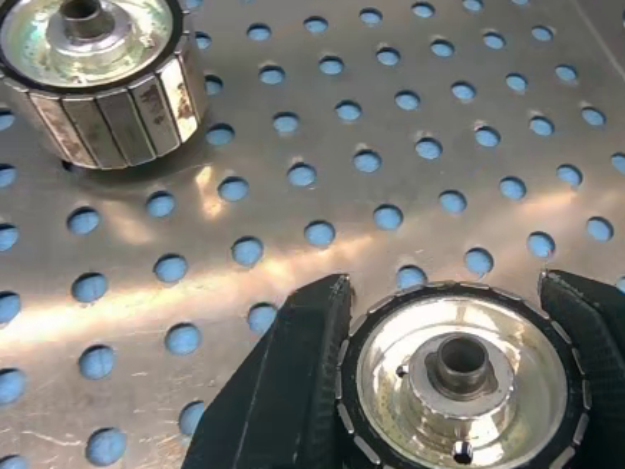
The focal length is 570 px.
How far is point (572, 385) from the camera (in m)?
0.079
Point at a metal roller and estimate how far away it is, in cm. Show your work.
Position in the image: (92, 48)
Endpoints: (16, 108), (184, 24)
Size in pixels = √((184 - 16)² + (108 - 24)²) = 188 px
Physical size ≈ 4.1 cm
Depth = focal length · physical size / size in pixels = 570 · 4.1 / 188 = 12.4 cm
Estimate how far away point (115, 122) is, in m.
0.126
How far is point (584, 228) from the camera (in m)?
0.145
